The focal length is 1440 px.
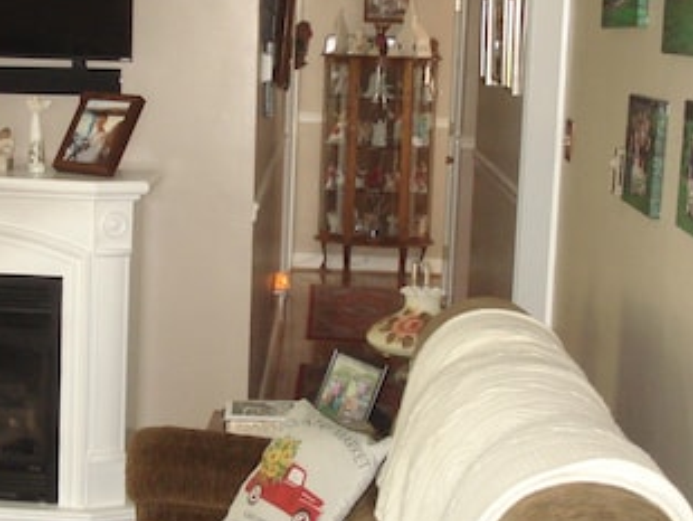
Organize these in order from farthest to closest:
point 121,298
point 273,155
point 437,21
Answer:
point 437,21, point 273,155, point 121,298

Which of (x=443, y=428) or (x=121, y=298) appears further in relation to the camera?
(x=121, y=298)

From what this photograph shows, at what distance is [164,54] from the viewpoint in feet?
16.0

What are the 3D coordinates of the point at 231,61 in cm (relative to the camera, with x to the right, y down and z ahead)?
(-39, -68, 490)

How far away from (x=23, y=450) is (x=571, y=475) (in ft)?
10.6

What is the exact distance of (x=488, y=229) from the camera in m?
6.76

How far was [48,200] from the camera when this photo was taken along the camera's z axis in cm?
454

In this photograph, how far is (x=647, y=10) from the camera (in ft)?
12.0

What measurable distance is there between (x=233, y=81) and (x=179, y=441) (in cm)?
172

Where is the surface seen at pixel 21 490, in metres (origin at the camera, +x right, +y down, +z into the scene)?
(-1.08, 0.77, 4.73)

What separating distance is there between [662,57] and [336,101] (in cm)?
631

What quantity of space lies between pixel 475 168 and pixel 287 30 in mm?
1552

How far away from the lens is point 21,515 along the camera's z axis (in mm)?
4678

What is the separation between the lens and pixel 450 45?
9630mm

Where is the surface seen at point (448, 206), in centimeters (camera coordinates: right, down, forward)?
(63, -34, 908)

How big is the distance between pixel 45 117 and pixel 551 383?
300 cm

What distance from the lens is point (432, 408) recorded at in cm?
256

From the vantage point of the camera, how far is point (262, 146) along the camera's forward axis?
583 cm

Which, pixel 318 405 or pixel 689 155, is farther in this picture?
pixel 318 405

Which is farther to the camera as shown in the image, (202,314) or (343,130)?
(343,130)

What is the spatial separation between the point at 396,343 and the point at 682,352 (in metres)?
0.93

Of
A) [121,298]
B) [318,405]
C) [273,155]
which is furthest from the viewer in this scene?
[273,155]

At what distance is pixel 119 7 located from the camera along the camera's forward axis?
4789mm
